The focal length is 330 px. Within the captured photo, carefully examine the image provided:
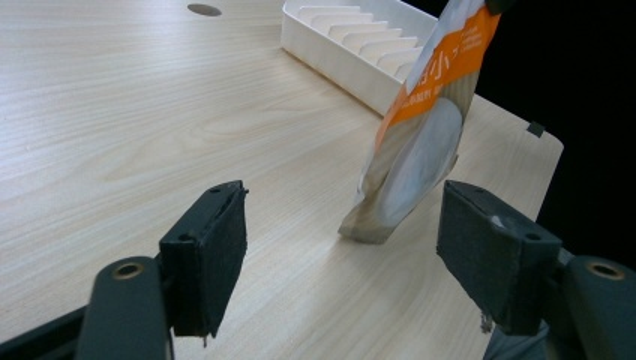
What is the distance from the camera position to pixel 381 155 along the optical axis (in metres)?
0.179

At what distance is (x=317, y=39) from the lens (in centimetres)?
38.9

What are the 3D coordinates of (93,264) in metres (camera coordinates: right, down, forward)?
(-0.120, 0.045, 0.173)

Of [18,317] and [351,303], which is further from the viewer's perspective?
[351,303]

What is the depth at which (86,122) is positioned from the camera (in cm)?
25.0

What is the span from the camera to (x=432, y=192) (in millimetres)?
300

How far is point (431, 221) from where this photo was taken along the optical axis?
27.1 cm

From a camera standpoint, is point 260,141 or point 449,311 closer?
point 449,311

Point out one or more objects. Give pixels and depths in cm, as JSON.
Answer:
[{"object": "pouch", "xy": [419, 150], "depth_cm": 18.2}, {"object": "ribbed tray", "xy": [338, 51], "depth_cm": 37.5}]

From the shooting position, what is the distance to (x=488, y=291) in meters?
0.077

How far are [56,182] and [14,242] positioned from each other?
4.6cm

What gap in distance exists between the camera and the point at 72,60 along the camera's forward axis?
0.998 feet

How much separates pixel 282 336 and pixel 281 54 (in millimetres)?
371

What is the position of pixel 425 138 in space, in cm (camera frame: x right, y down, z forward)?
(5.9, -2.3, 17.8)

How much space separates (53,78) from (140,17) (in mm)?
184

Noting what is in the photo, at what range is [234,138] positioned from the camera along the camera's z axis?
0.282m

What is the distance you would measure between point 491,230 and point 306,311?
13.5cm

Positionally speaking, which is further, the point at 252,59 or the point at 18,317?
the point at 252,59
